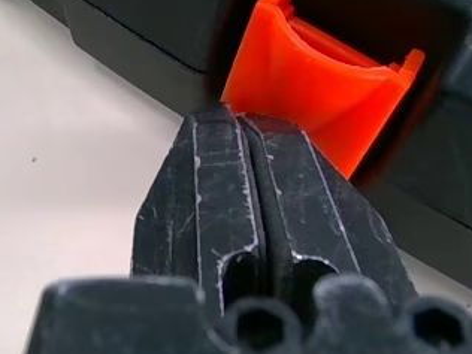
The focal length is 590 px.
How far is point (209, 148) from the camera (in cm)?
8.1
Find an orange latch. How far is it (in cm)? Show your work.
Position in the image: (317, 84)
Endpoints: (244, 33), (390, 118)
Size in the image = √((390 − 244)² + (118 − 33)²) = 169 px
True size ≈ 2.6 cm
Distance = focal length × true size / size in the image = 590 × 2.6 / 169 = 9.1 cm
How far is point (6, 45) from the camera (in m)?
0.156
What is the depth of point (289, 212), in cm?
6.5
